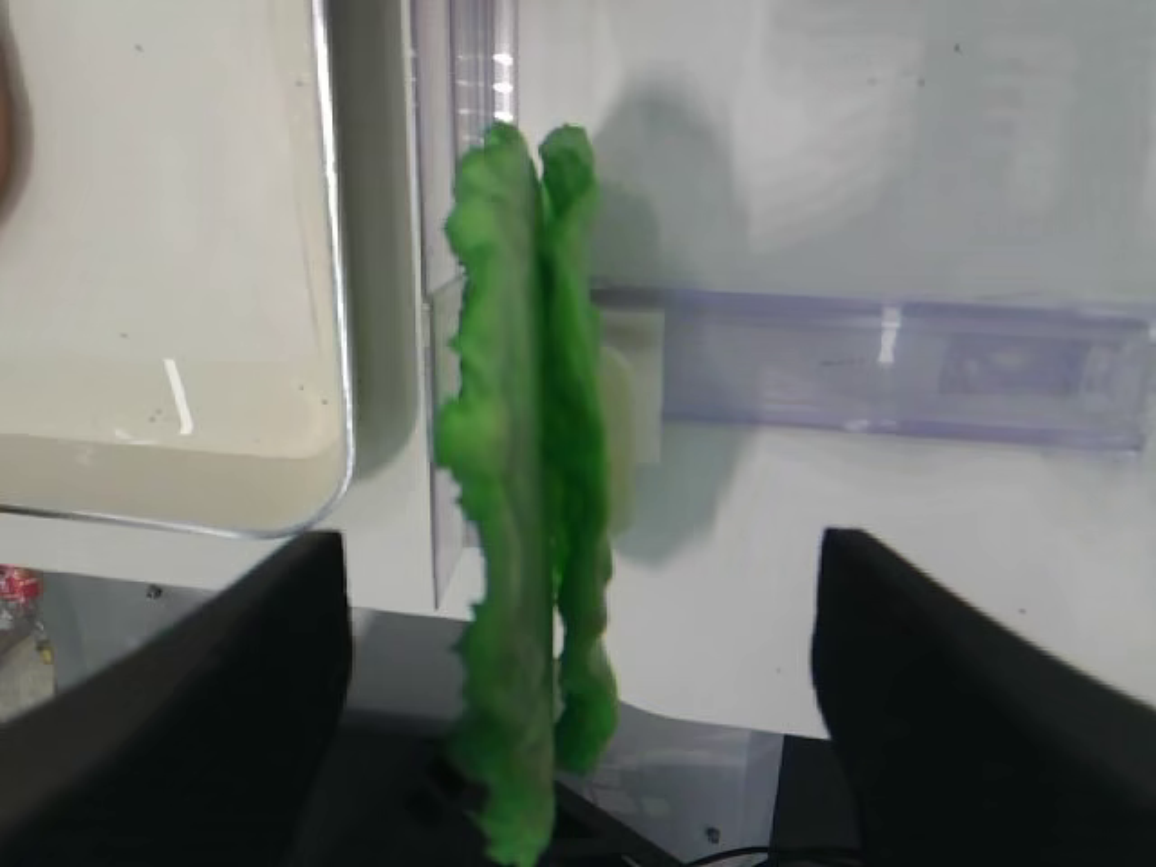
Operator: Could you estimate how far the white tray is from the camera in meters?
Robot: 0.237 m
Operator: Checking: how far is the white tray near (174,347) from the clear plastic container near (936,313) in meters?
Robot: 0.194 m
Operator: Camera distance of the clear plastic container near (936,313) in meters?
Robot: 0.206 m
